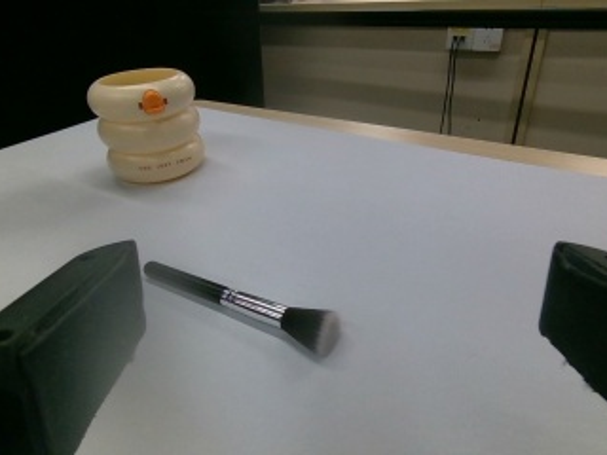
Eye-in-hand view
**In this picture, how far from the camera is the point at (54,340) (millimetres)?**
55

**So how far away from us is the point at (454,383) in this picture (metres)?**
0.202

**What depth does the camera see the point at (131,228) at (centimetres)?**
35.1

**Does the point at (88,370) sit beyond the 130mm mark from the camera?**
No.

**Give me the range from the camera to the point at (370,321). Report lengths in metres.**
0.242

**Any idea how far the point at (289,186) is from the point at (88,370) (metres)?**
0.341

